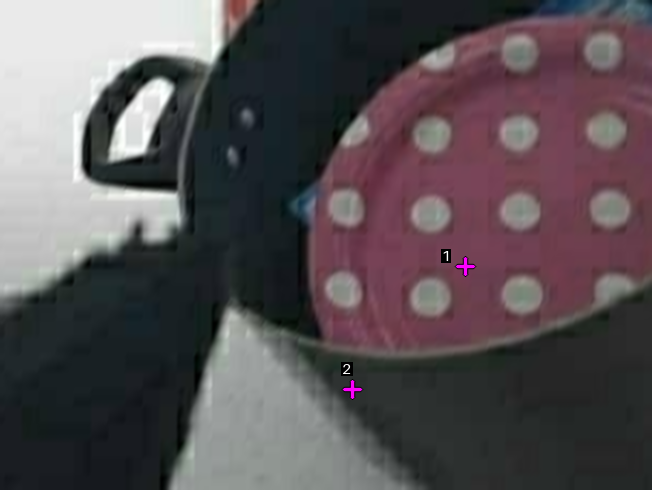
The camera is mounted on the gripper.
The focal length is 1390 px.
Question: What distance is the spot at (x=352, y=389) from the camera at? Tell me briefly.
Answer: About 47.7 centimeters.

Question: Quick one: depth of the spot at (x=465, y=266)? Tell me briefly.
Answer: Somewhere near 57.4 centimeters.

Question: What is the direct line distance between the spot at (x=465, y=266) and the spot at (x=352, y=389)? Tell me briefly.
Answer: Roughly 11.5 centimeters.

